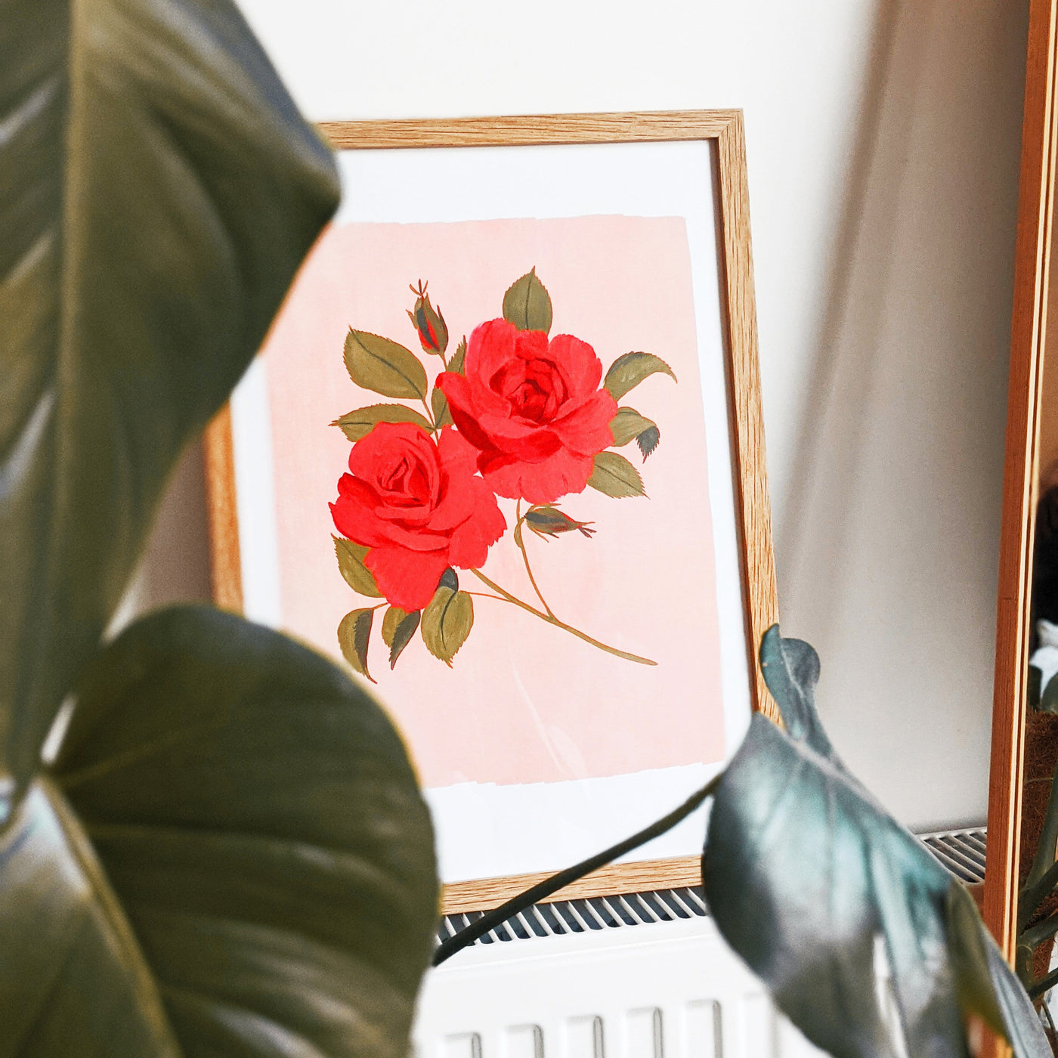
Prompt: I'm about to grab the framed art print. How wide is it?
Response: Probably around 301 mm.

Prompt: Does the oak wood picture frame near (737, 409) fit in 200 mm of space side to side?
Response: nope

Prompt: how long is the thing, the framed art print
Response: About 424 mm.

Prompt: Tell me the distance from the camera to the framed art print.
Response: 857 mm, roughly.

Prompt: will need to grip the picture frame side rail near (746, 407), how wide is it
Response: Somewhere near 14 mm.

Prompt: how long is the thing, the oak wood picture frame near (737, 409)
Response: Around 434 mm long.

